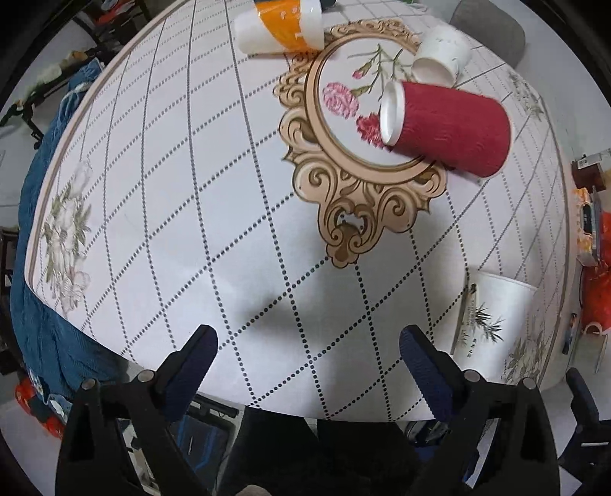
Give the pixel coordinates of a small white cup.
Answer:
[440,55]

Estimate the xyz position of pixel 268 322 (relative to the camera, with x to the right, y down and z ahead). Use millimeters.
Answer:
(-31, 50, 178)

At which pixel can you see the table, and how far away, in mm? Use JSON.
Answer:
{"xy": [172, 190], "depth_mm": 178}

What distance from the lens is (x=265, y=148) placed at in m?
0.185

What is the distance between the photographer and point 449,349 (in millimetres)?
189

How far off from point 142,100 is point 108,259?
0.189m

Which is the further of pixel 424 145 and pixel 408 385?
pixel 408 385

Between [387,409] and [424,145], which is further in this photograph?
[387,409]

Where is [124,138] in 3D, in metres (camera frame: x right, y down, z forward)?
(-0.203, -0.134, 0.175)

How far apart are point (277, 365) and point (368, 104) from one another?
25.9cm

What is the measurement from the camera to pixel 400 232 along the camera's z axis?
0.189m

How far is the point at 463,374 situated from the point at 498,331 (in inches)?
4.77

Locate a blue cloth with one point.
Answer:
[46, 324]

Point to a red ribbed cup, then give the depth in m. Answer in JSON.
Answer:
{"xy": [451, 131], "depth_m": 0.136}

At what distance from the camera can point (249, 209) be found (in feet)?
0.596

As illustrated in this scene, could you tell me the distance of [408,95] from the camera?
0.132 metres

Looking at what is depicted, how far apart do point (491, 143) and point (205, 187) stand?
24.4 centimetres

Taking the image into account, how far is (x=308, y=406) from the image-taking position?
177 millimetres

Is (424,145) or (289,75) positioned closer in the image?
(424,145)

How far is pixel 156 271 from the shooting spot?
0.174 metres

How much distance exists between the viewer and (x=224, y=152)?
0.182 metres
